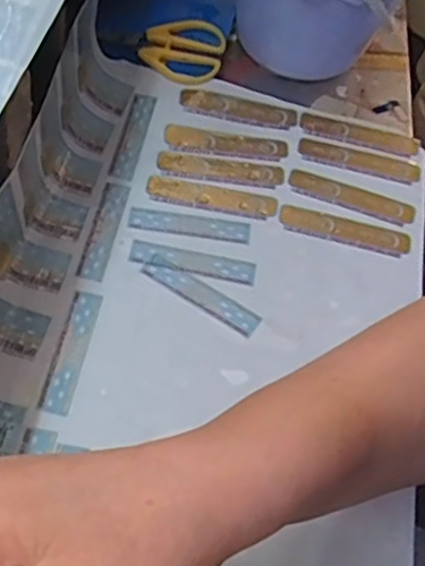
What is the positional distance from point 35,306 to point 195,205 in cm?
13.5

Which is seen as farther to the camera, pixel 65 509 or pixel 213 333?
pixel 213 333

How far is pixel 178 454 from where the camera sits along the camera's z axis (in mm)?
222

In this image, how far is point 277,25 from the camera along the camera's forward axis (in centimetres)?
52.7

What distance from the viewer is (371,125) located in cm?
55.4

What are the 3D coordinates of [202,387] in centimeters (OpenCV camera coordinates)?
(-0.6, 6.3, 40.9)

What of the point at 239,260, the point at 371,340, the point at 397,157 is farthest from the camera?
the point at 397,157

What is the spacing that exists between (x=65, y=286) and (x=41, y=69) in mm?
133

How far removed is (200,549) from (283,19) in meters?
0.416

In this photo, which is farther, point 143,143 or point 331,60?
point 331,60

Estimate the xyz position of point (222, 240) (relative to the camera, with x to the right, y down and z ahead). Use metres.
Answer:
(0.006, -0.029, 0.470)

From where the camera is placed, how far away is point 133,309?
16.99 inches

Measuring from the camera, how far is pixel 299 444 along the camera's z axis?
0.238 meters

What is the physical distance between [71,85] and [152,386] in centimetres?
22.6

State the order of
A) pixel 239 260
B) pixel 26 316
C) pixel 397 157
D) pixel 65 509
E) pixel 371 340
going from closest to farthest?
pixel 65 509 < pixel 371 340 < pixel 26 316 < pixel 239 260 < pixel 397 157

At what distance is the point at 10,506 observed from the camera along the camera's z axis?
0.202m

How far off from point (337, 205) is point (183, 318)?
14.9 cm

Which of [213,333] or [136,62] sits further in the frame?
[136,62]

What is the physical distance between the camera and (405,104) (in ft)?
1.877

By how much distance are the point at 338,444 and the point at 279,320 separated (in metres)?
0.204

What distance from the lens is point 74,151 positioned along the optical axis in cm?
48.7

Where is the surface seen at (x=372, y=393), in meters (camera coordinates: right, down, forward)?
(0.062, 0.043, 0.271)

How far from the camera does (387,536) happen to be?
385 mm
